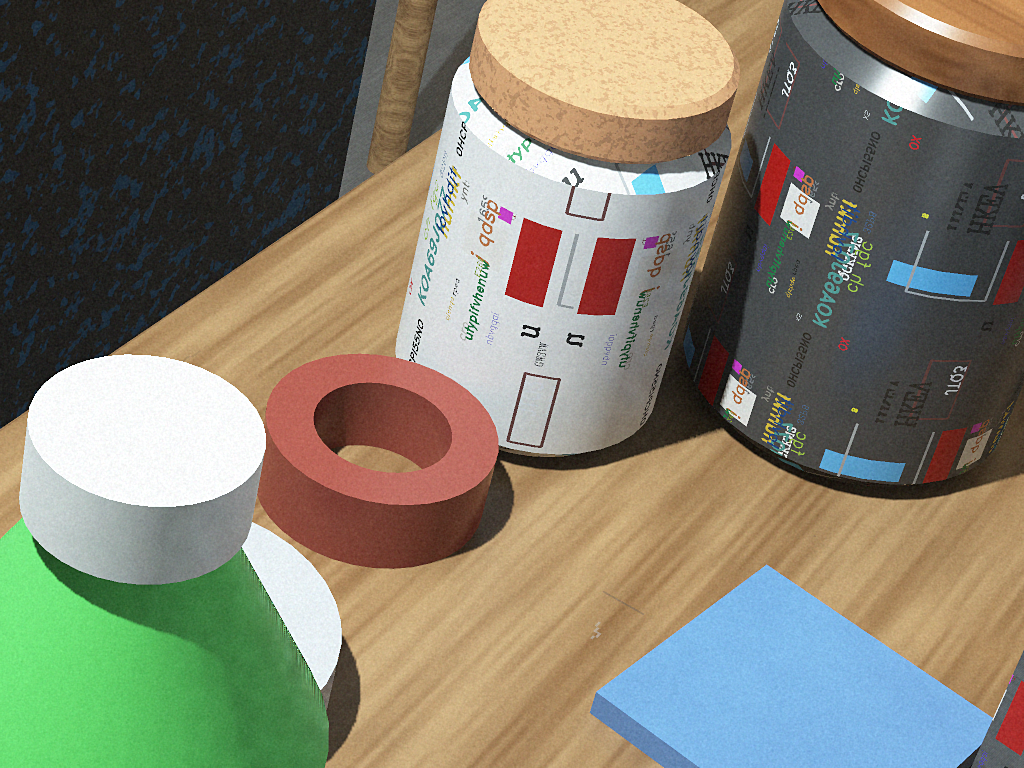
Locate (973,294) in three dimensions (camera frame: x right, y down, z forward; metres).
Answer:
(0.107, -0.021, 0.578)

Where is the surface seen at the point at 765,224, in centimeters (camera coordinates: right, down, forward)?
(6.0, -3.8, 59.1)

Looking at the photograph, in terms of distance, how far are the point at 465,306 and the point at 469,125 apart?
1.73 inches

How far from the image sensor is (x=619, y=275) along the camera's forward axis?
565mm

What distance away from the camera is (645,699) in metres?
0.534

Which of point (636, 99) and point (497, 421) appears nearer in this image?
point (636, 99)

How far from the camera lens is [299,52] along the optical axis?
92.1cm

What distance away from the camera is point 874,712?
54.6cm

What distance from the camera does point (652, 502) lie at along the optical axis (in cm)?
59.8

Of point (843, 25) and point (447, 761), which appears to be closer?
point (447, 761)

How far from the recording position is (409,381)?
1.917 ft

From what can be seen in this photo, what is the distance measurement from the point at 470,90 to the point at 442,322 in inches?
2.20

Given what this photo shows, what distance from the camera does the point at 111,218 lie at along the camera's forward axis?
0.857m

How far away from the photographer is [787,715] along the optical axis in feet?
1.769

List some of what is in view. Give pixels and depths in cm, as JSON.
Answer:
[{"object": "tile", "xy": [786, 692], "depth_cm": 54.5}]

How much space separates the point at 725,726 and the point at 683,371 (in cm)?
13.3

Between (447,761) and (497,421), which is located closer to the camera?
(447,761)

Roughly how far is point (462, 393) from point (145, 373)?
0.262m
